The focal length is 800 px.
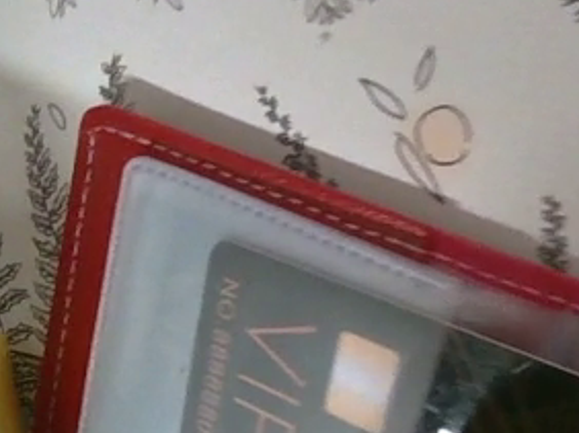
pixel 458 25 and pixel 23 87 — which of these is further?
pixel 23 87

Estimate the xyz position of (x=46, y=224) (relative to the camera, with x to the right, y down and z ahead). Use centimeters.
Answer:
(-4.1, 0.2, 14.0)

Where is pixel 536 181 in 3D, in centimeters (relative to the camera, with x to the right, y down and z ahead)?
(2.9, -0.4, 9.3)

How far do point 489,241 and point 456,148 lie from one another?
1.2cm

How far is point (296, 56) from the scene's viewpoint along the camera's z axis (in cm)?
11.0

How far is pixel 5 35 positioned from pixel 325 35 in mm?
63

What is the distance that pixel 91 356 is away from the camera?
0.13 m

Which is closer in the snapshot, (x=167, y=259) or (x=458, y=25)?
(x=458, y=25)

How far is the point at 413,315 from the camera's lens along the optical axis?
0.323 ft

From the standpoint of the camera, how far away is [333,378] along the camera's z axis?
0.344 feet

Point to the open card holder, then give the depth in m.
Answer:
(72, 290), 0.133 m

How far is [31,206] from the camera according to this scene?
0.14 m

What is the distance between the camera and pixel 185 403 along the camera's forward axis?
0.394 ft

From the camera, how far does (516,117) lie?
0.307ft

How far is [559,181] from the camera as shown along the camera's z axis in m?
0.09

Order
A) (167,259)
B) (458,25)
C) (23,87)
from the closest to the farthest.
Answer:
(458,25)
(167,259)
(23,87)

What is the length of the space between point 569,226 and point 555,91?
0.02 m

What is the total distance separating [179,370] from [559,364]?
5.7cm
